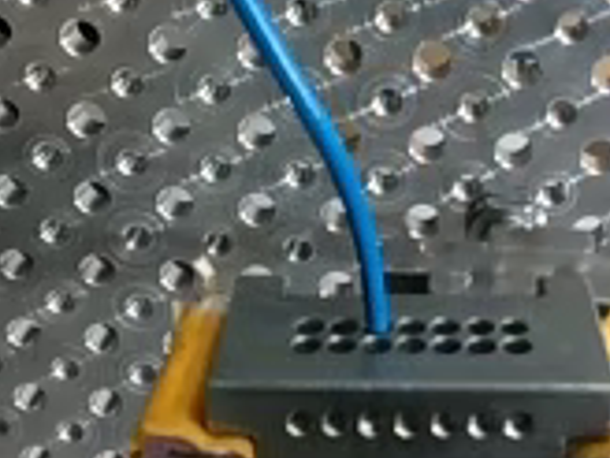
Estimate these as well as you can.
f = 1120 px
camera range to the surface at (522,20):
242mm
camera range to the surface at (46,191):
277mm
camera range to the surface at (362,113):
257mm
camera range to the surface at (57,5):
255mm
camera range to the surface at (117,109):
265mm
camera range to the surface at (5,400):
308mm
